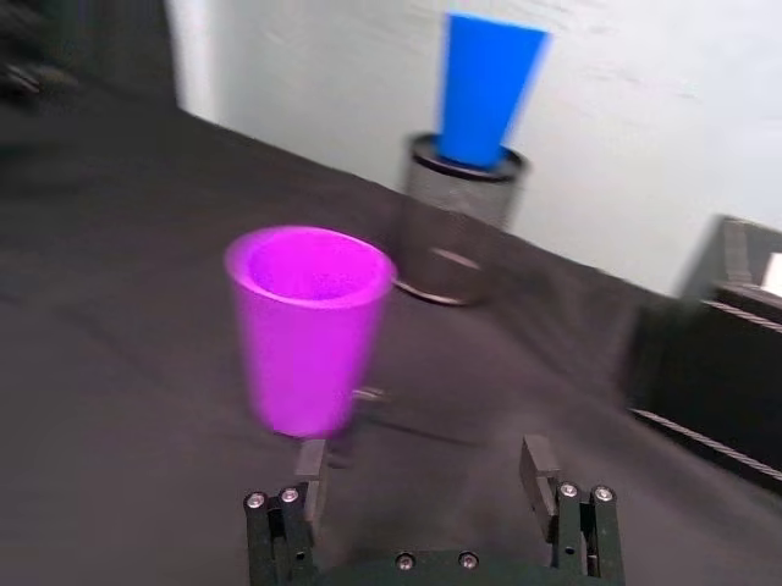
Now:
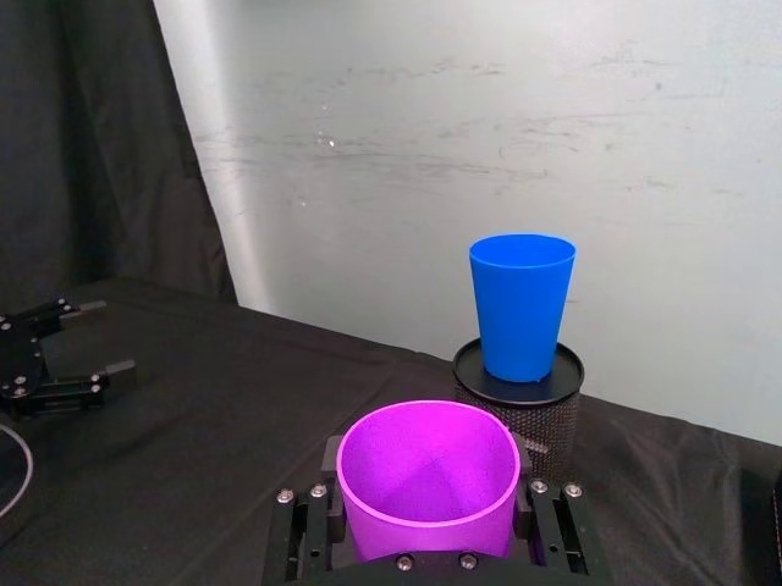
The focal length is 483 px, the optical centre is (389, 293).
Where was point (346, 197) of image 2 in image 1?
[322, 40]
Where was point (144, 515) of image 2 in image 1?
[67, 242]
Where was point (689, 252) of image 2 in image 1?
[641, 154]
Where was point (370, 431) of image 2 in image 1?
moved
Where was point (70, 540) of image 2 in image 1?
out of view
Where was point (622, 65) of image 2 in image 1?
out of view
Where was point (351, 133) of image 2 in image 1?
out of view
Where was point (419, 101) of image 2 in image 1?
out of view
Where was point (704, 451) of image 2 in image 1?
[610, 291]
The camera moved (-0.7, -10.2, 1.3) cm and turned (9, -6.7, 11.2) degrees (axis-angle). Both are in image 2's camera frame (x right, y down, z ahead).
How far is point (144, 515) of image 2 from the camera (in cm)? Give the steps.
Match in image 1: (67, 242)
Lens distortion: small
Without the rotation = (67, 242) rotated by (-9, 6.7, -11.2) degrees = (145, 373)
Shift in y = 373 − 515 = -142 px
Pixels from centre = 373 − 293 = 80 px
Depth = (focal length × move down − pixels from centre × move ahead) ÷ shift = (483 × (-10.2) − 80 × 1.3) ÷ (-142) = (-4926.6 − 104) ÷ (-142) = -5030.6 ÷ (-142) = 35.4 cm
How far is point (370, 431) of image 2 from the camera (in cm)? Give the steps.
Match in image 1: it moved, so can't triangulate
Depth by eye ≈ 15.7 cm
